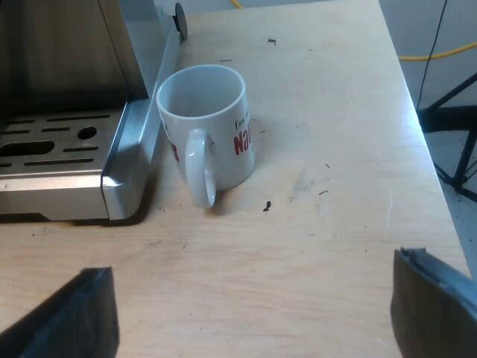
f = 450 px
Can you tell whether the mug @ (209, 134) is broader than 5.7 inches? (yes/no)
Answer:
no
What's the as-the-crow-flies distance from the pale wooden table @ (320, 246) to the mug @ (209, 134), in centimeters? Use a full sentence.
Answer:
In the real scene, the pale wooden table @ (320, 246) and the mug @ (209, 134) are separated by 13.9 centimeters, point to point.
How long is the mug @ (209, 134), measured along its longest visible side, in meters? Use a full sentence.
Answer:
The object referred to as the mug @ (209, 134) is roughly 0.122 meters long.
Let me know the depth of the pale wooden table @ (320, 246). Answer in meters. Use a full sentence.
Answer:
From the viewpoint of this photo, the pale wooden table @ (320, 246) is 0.400 meters away.
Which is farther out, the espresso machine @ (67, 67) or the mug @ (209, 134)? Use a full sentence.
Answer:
Between the mug @ (209, 134) and the espresso machine @ (67, 67), the one that lies farther from the camera is the espresso machine.
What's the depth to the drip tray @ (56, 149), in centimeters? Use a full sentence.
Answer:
The distance from the camera to the drip tray @ (56, 149) is 43.5 centimeters.
